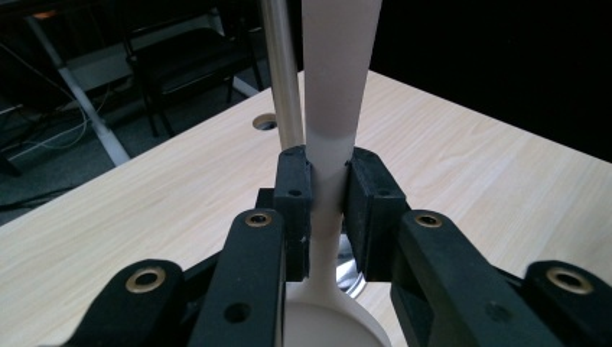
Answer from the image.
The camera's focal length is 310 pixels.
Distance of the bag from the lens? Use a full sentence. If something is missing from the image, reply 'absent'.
absent
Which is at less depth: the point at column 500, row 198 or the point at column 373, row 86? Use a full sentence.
Of the point at column 500, row 198 and the point at column 373, row 86, the camera is closer to the point at column 500, row 198.
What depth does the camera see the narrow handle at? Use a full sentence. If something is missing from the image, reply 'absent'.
From the lens, the narrow handle is about 9.9 centimeters away.
